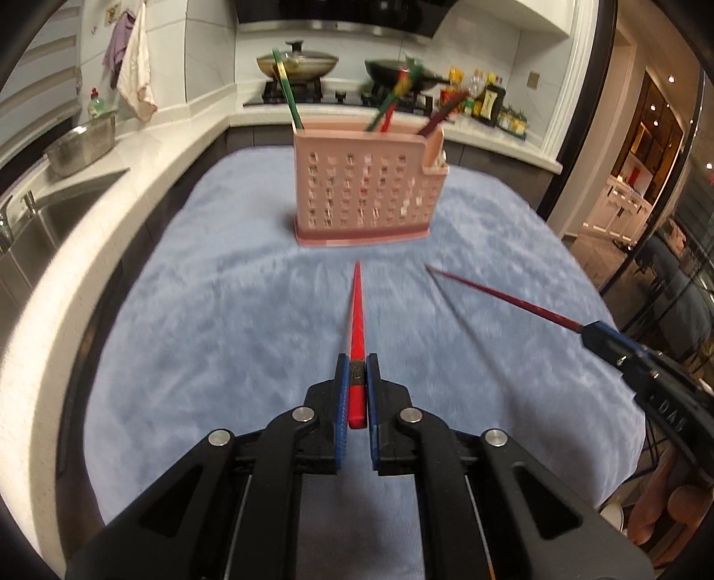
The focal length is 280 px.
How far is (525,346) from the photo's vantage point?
0.262 meters

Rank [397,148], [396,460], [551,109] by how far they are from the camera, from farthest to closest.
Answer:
[551,109]
[397,148]
[396,460]

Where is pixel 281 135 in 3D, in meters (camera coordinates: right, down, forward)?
(-0.236, -0.478, 0.734)

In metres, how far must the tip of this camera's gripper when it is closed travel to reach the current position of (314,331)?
0.126

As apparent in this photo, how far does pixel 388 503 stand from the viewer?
0.514ft

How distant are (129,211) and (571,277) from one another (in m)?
0.694

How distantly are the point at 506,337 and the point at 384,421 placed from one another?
25.0 centimetres

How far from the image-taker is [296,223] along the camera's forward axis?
0.350 metres

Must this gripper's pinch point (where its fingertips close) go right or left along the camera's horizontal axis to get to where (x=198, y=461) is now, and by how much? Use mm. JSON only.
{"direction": "left", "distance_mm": 39}

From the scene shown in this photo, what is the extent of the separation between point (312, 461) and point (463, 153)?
1031mm

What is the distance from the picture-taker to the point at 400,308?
0.281m

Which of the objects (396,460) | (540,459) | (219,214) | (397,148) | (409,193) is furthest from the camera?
(219,214)

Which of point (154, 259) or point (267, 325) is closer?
point (267, 325)

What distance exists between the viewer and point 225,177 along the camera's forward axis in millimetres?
445

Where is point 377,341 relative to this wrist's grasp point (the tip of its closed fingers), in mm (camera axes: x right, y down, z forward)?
(19, 14, 120)

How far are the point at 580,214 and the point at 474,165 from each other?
190.7 cm

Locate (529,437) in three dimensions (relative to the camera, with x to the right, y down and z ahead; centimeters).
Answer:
(16.1, 13.9, 19.2)

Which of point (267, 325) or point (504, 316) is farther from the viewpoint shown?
point (504, 316)

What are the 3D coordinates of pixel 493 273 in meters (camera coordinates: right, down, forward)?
(0.181, -0.021, 0.332)

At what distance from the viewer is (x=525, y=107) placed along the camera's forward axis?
987mm

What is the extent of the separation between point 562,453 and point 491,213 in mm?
400

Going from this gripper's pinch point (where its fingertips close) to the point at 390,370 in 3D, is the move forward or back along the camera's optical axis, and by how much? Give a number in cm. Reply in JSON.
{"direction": "forward", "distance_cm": 10.2}

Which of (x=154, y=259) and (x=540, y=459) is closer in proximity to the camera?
(x=540, y=459)

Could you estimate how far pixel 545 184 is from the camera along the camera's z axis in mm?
962

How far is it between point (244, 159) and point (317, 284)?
0.406m

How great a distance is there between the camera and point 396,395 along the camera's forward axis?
3.44 inches

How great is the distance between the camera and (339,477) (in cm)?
16.8
